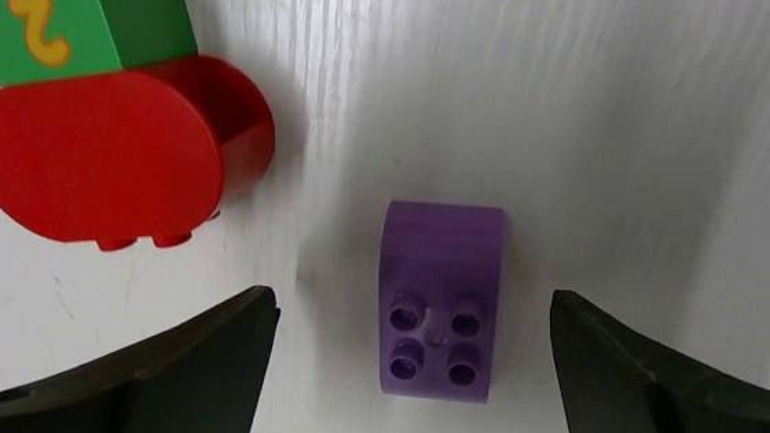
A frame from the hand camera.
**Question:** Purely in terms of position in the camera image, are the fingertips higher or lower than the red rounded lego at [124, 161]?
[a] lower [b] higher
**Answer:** a

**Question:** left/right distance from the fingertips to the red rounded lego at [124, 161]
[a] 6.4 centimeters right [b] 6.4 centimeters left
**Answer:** b

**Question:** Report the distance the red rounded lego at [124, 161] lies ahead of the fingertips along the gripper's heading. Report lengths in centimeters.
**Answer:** 0.9 centimeters.

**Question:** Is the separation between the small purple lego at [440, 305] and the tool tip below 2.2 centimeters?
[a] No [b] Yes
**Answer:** b

